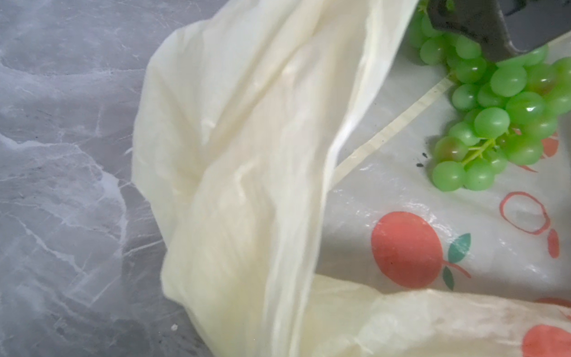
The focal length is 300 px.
(1) What is the range offset of point 543,112 behind point 142,249? Answer in inches.
Solution: 1.8
(2) what is distance of point 519,207 to the camera
Answer in inches.
Solution: 8.2
(3) Along the viewing direction, how far away is point 554,131? Answer in inches.
Solution: 8.6
